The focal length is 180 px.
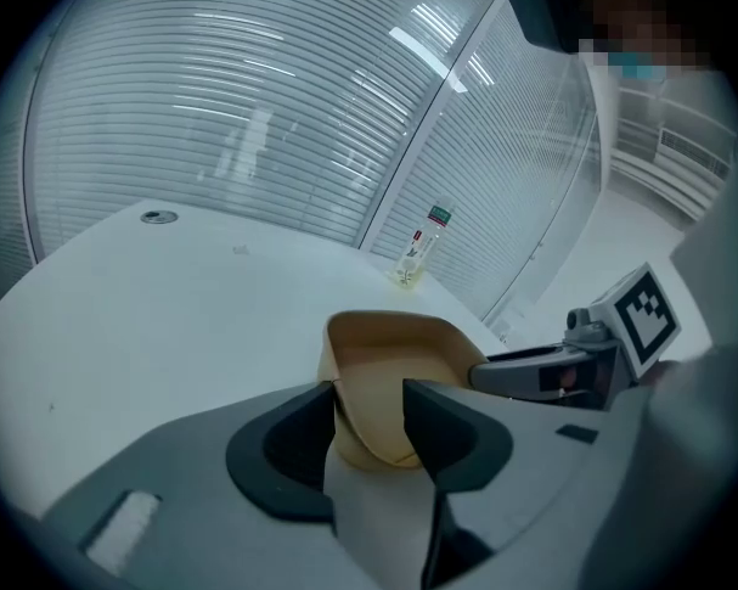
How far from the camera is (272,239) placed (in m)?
0.30

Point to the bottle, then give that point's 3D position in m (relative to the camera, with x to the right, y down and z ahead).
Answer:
(417,245), at (0.095, -0.097, 0.344)

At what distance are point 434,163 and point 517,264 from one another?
891mm

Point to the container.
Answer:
(394, 366)

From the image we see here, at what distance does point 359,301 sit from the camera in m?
0.27

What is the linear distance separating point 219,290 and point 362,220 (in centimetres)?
39.4

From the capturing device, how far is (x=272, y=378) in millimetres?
123

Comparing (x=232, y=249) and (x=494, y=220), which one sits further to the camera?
(x=494, y=220)

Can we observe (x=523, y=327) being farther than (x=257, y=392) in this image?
Yes

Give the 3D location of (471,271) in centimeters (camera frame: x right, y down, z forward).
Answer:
(48.3, -10.9, 80.3)

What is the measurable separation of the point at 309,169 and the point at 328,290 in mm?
294

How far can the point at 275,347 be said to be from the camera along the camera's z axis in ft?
0.48

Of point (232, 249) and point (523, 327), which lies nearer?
point (232, 249)

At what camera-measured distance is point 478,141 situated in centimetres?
42.5

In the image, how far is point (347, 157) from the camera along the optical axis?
36.1cm

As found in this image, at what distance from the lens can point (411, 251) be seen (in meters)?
0.35

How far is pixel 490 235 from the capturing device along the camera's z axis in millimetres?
701

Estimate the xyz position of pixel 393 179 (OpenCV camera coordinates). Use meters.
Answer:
(0.059, -0.277, 0.394)

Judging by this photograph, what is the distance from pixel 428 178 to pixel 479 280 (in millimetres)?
634
